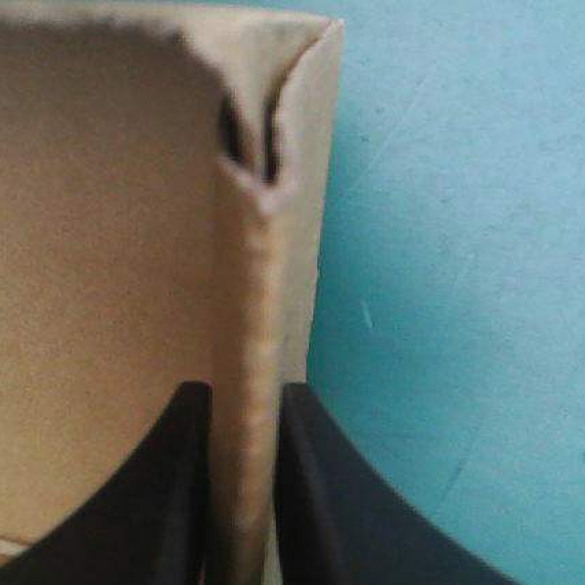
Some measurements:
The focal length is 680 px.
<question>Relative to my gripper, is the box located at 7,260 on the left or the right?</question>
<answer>I'm going with left.</answer>
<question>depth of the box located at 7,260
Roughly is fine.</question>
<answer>Roughly 19cm from the viewpoint.</answer>
